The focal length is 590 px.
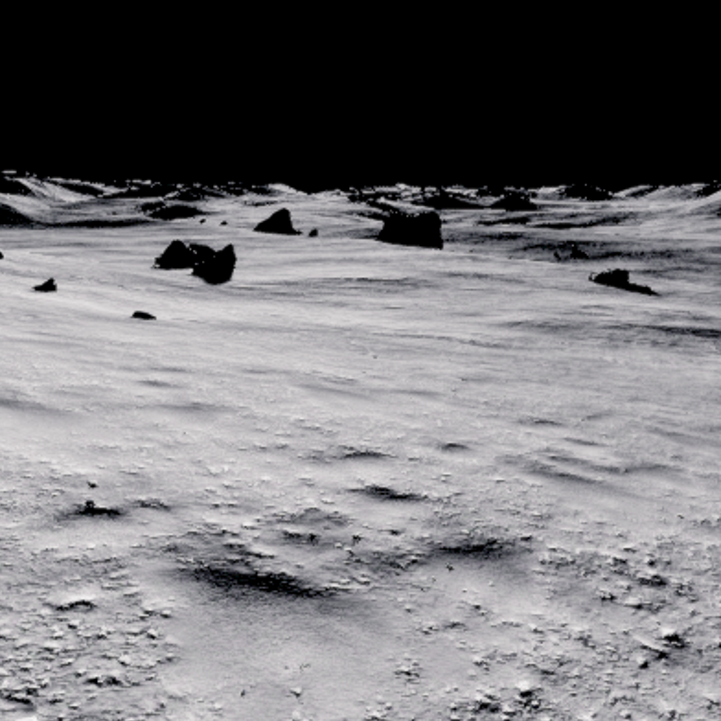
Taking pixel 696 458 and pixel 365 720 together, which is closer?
pixel 365 720

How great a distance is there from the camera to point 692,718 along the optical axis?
2.81 m

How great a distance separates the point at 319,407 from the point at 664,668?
18.4 feet

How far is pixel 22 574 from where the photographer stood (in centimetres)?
335

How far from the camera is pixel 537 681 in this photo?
2.98 meters

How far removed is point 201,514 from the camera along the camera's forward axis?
4448 mm

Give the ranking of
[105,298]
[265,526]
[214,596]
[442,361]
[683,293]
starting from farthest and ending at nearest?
[683,293]
[105,298]
[442,361]
[265,526]
[214,596]

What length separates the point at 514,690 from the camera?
2885 mm

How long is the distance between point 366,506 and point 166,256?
46.3m

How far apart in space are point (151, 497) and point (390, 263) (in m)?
50.8

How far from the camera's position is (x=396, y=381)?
10.9 metres

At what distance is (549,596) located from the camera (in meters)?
3.86

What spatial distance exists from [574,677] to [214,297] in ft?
87.2

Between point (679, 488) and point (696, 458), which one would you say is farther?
point (696, 458)

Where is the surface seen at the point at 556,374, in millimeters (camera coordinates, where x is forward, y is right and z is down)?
(14254, 4928, 380)

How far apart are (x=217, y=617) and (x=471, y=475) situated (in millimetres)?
3574

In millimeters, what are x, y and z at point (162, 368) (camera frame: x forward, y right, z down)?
(9209, -2889, 182)

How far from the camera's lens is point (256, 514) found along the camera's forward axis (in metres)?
4.61

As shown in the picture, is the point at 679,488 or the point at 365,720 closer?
the point at 365,720

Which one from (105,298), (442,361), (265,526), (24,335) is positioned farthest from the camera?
(105,298)

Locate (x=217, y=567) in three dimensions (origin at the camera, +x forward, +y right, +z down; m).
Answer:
(3.70, -0.88, 1.31)

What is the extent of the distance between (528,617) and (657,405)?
32.0ft

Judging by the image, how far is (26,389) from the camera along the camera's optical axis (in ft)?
23.0
